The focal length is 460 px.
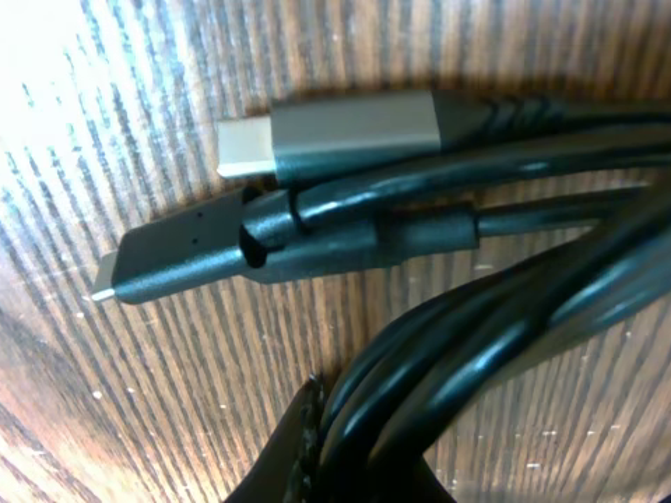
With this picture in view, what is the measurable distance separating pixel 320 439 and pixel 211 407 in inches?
1.20

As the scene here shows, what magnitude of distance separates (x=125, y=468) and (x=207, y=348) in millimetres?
46

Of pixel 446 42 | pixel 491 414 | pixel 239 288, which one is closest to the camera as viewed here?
pixel 446 42

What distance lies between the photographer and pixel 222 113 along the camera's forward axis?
0.063m

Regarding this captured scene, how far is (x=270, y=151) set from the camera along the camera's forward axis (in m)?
0.062

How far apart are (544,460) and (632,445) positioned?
0.022m

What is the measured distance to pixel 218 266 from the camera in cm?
6.5

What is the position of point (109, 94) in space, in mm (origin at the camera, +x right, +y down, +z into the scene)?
(-30, -21, 61)

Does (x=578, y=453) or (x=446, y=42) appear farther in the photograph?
(x=578, y=453)

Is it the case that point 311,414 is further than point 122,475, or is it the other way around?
point 122,475

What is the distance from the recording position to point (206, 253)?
0.213 ft

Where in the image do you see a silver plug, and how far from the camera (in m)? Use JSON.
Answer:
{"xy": [327, 136], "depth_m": 0.060}

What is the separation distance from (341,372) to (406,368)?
2.7cm

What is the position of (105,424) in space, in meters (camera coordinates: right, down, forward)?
(-0.049, 0.037, 0.098)

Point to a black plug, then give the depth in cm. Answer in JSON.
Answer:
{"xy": [175, 261], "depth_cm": 6.6}

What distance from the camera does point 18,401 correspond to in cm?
9.4

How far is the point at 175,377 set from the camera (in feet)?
0.299

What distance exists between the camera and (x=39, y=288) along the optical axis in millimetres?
79

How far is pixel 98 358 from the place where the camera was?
88 millimetres
